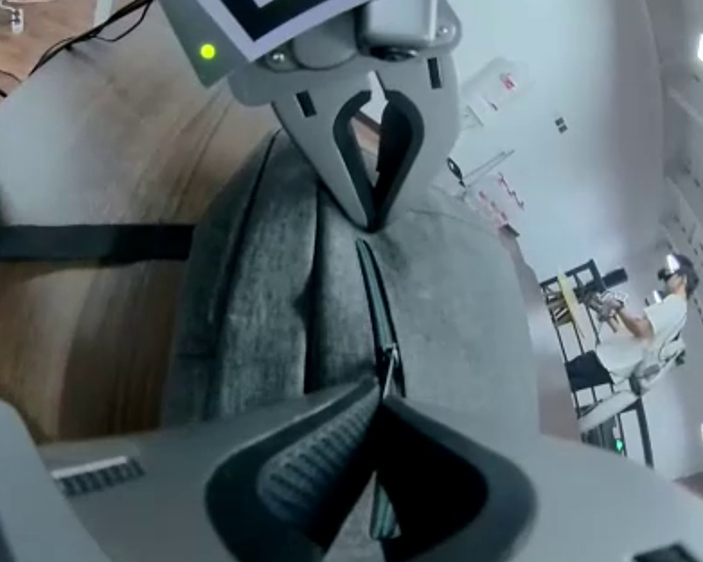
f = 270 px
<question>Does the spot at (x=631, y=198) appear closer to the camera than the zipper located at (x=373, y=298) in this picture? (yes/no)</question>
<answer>no</answer>
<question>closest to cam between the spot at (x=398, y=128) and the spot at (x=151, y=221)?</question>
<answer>the spot at (x=398, y=128)</answer>
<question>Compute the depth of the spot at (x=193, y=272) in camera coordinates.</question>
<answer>around 0.143 m</answer>
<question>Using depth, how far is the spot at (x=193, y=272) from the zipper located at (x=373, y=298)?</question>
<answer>around 0.100 m</answer>
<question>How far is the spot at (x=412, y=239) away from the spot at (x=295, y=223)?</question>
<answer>around 0.083 m</answer>
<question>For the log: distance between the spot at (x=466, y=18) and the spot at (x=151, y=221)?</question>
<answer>around 2.343 m</answer>
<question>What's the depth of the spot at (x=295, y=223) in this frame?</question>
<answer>around 0.155 m</answer>
